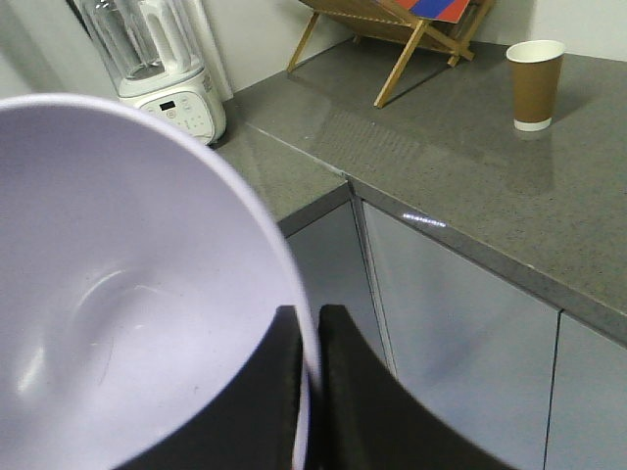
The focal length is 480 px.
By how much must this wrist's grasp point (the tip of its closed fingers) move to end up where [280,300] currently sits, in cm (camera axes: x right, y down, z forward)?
(-1.0, -0.6, 2.5)

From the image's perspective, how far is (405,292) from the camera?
37.39 inches

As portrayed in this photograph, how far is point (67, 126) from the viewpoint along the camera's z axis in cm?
13.3

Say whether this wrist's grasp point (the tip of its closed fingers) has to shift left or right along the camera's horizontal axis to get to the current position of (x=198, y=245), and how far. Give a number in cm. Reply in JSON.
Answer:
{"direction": "left", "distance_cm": 3.8}

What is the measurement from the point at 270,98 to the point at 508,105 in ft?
1.966

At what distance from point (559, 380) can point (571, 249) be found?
20.4 cm

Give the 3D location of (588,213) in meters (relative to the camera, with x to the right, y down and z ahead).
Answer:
(0.370, -0.008, 0.657)

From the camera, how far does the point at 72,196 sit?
154 millimetres

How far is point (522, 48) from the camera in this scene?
0.812 meters

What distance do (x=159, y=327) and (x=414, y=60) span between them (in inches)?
47.40

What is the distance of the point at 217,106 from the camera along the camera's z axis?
108.7cm

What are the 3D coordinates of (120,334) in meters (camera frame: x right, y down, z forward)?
(-0.067, 0.040, 0.170)

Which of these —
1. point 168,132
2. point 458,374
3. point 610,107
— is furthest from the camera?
point 458,374

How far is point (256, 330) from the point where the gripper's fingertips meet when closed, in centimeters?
3.9

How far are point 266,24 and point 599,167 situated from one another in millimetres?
952

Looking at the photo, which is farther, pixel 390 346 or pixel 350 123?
pixel 390 346

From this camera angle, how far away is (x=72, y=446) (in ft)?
0.509

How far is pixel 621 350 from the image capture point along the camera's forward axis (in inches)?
22.22

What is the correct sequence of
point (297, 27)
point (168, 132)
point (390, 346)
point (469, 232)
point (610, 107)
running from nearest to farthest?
point (168, 132), point (469, 232), point (610, 107), point (390, 346), point (297, 27)

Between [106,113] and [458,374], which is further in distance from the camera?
[458,374]

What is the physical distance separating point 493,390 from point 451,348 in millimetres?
98

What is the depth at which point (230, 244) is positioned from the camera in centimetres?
15.3

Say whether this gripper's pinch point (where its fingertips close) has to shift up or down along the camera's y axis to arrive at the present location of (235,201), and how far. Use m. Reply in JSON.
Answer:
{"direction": "up", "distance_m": 0.035}

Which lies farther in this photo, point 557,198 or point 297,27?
point 297,27

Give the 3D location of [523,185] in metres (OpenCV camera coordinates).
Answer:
(0.318, -0.052, 0.736)

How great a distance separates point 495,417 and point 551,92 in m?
0.585

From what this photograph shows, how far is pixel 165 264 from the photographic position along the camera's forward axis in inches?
6.67
